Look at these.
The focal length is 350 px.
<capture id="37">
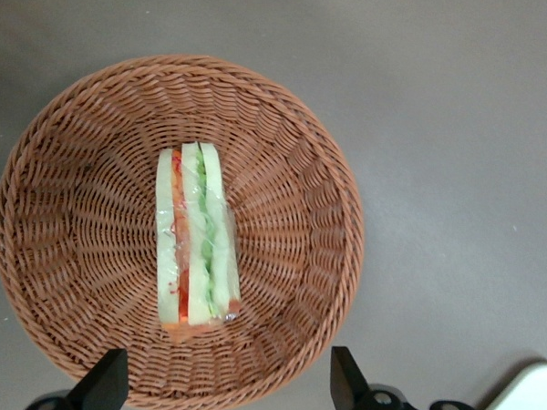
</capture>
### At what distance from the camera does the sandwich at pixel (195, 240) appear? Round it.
approximately 25 cm

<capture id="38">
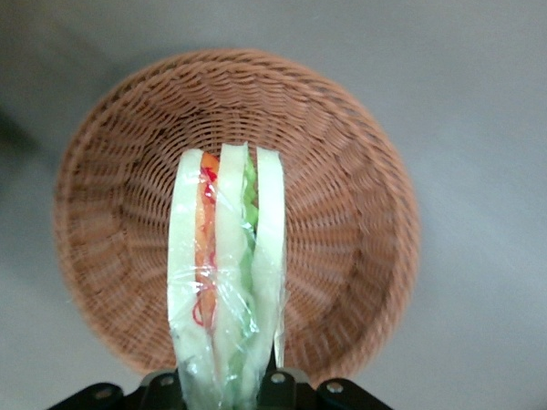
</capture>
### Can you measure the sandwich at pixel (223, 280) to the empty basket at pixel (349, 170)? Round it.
approximately 20 cm

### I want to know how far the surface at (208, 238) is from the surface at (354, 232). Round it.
approximately 21 cm

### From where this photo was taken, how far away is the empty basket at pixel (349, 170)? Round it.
approximately 29 cm

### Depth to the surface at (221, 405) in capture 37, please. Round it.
approximately 30 cm

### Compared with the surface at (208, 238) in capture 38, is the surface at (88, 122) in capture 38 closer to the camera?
no

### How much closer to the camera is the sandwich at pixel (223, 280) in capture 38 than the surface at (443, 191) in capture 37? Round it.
22 cm

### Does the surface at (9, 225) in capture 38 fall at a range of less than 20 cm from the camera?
no

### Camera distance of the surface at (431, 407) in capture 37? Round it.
approximately 11 cm

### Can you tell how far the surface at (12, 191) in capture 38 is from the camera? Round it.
approximately 35 cm

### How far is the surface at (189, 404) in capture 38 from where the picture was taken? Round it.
approximately 11 cm

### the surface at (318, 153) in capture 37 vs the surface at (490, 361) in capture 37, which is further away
the surface at (490, 361) in capture 37

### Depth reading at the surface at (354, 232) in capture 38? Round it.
approximately 30 cm

